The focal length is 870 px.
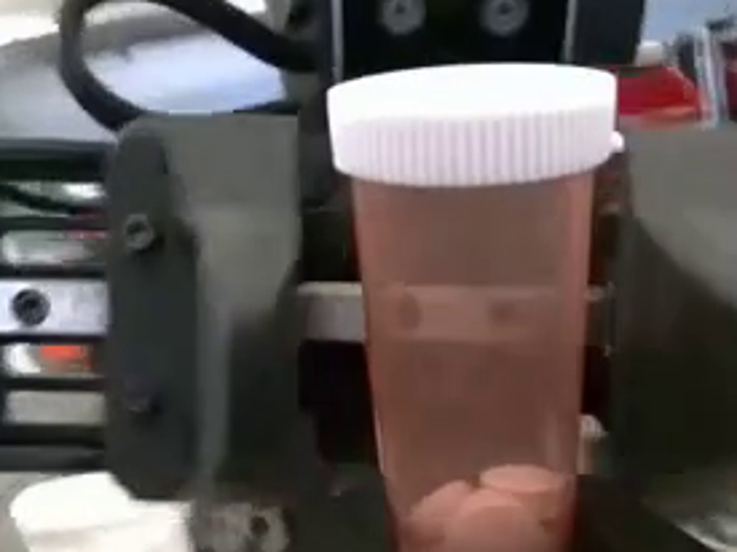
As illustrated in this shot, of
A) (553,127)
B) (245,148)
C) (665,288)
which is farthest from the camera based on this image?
(245,148)

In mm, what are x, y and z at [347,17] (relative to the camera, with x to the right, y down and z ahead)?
(-4, -49, 173)

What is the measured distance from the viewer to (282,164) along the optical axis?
128mm

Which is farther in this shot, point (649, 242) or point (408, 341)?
point (649, 242)

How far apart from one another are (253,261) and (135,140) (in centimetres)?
3.4

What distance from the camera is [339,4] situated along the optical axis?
0.17m

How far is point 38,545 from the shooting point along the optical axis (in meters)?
2.24

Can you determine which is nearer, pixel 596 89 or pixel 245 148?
pixel 596 89

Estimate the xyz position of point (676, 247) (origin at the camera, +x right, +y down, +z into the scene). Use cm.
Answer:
(3.9, -0.3, 11.0)

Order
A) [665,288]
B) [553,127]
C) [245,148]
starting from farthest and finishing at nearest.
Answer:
[245,148], [665,288], [553,127]

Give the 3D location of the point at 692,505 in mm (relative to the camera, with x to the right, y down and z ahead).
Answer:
(42, 29, 108)

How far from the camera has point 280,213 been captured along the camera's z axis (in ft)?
0.40

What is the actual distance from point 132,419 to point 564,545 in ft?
0.23

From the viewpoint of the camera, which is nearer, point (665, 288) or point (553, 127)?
point (553, 127)

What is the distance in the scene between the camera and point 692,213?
0.12m

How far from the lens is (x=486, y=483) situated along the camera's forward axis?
88 millimetres

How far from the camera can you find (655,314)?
10.9 centimetres

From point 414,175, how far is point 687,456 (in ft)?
0.18

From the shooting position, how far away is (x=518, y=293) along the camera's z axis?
0.266 ft

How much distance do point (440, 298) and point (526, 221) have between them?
0.035ft

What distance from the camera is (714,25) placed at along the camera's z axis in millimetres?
4814

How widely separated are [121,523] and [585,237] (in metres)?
2.31

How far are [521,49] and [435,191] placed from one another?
0.10 m
